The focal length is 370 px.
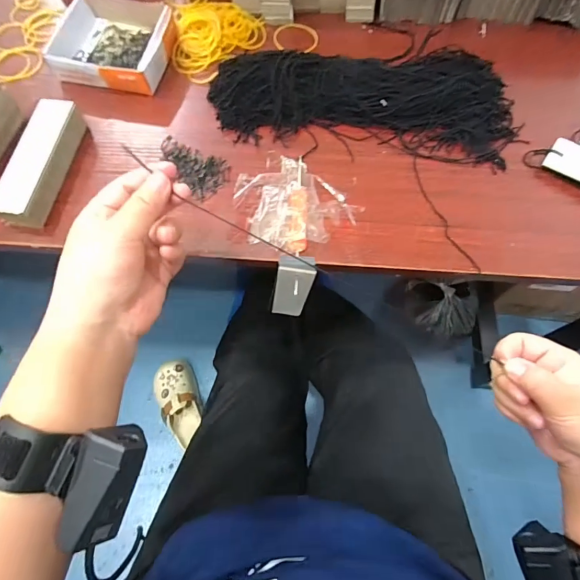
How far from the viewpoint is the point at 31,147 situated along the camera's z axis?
36.2 cm

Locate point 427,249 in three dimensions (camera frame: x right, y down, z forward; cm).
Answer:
(12.6, -3.6, 33.3)

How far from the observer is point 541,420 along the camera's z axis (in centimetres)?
26.7

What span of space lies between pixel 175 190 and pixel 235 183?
0.12m

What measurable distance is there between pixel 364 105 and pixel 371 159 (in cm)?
5.9

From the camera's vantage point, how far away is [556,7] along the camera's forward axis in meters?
0.44

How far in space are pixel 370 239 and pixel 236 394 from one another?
31.9cm

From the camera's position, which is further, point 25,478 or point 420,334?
point 420,334

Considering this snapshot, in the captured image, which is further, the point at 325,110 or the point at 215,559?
the point at 325,110

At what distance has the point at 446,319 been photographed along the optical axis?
3.165ft

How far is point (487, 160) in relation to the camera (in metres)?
0.37

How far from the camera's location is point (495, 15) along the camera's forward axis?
45.4cm

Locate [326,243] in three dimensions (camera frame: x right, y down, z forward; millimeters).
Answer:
(34, -41, 341)

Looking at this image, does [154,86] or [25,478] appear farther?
[154,86]

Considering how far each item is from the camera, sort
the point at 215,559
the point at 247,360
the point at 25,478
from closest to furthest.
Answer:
the point at 25,478 < the point at 215,559 < the point at 247,360

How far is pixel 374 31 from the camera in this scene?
1.513 ft

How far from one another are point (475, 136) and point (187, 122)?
0.975ft

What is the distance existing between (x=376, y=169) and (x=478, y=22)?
0.27 meters

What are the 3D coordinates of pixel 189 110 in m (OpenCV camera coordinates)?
(-0.105, -0.190, 0.412)

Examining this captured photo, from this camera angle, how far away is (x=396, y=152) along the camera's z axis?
38.0 centimetres

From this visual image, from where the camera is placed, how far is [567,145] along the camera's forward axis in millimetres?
359

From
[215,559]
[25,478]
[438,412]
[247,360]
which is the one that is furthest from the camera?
[438,412]

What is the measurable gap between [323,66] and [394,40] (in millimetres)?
131
